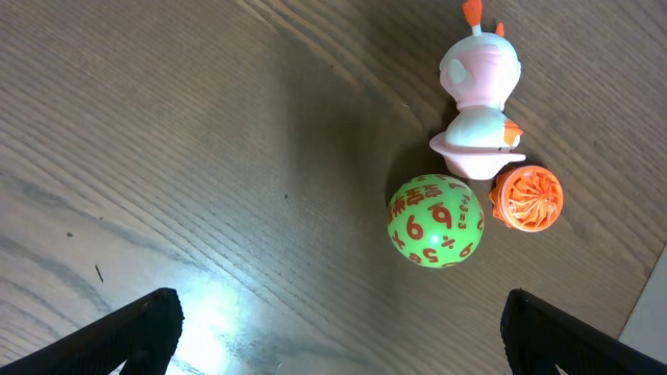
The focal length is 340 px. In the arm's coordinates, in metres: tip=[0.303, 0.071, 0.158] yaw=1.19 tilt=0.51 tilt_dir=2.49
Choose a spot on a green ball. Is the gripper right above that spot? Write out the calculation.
Green ball: pixel (434, 213)
Where the gripper would land: (301, 237)
Gap right in the picture ~ 0.079 m
Gap up in the picture ~ 0.022 m
Picture right, in the arm's axes = (cos(yaw), sin(yaw)) = (cos(1.19), sin(1.19)) = (0.372, 0.928)
Picture up, in the arm's axes = (-sin(yaw), cos(yaw)) = (-0.928, 0.372)
Move = gap right * picture right + gap up * picture up = 0.079 * (0.372, 0.928) + 0.022 * (-0.928, 0.372) = (0.009, 0.081) m
New position = tip + move = (0.303, 0.071) + (0.009, 0.081) = (0.312, 0.152) m
Distance to move = sqrt(0.009**2 + 0.081**2) = 0.081 m
Lined up (within 0.02 m)? 0.081 >= 0.02, so no
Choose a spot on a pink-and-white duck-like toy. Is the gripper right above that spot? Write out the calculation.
Pink-and-white duck-like toy: pixel (480, 66)
Where the gripper would land: (301, 237)
Gap right in the picture ~ 0.120 m
Gap up in the picture ~ 0.123 m
Picture right, in the arm's axes = (cos(yaw), sin(yaw)) = (cos(1.19), sin(1.19)) = (0.372, 0.928)
Picture up, in the arm's axes = (-sin(yaw), cos(yaw)) = (-0.928, 0.372)
Move = gap right * picture right + gap up * picture up = 0.120 * (0.372, 0.928) + 0.123 * (-0.928, 0.372) = (-0.070, 0.157) m
New position = tip + move = (0.303, 0.071) + (-0.070, 0.157) = (0.233, 0.228) m
Distance to move = sqrt((-0.070)**2 + 0.157**2) = 0.172 m
Lined up (within 0.02 m)? 0.172 >= 0.02, so no
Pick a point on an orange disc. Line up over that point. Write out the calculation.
Orange disc: pixel (526, 193)
Where the gripper would land: (301, 237)
Gap right in the picture ~ 0.172 m
Gap up in the picture ~ 0.036 m
Picture right, in the arm's axes = (cos(yaw), sin(yaw)) = (cos(1.19), sin(1.19)) = (0.372, 0.928)
Picture up, in the arm's axes = (-sin(yaw), cos(yaw)) = (-0.928, 0.372)
Move = gap right * picture right + gap up * picture up = 0.172 * (0.372, 0.928) + 0.036 * (-0.928, 0.372) = (0.031, 0.173) m
New position = tip + move = (0.303, 0.071) + (0.031, 0.173) = (0.334, 0.244) m
Distance to move = sqrt(0.031**2 + 0.173**2) = 0.176 m
Already lined up (within 0.02 m)? 0.176 >= 0.02, so no
